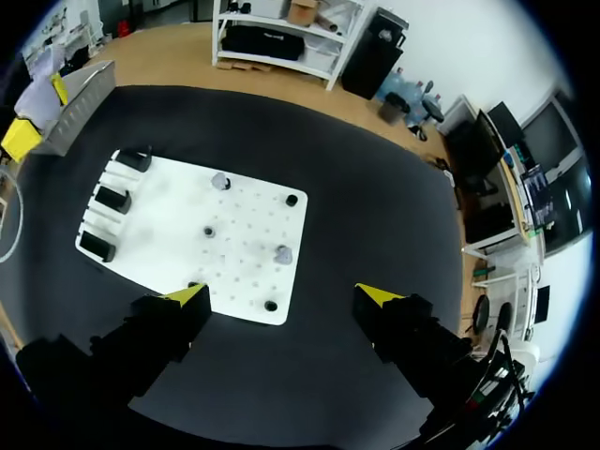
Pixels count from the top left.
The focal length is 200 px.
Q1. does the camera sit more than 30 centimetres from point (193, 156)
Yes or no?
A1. No.

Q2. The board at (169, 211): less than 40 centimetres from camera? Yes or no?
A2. Yes.

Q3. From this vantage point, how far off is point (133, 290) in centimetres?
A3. 16.5 centimetres.

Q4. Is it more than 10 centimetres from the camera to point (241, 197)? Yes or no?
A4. Yes.

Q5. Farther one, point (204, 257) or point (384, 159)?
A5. Point (384, 159).

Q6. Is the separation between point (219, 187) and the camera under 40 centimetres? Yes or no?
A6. Yes.

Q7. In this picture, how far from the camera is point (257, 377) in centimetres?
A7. 16.6 centimetres.

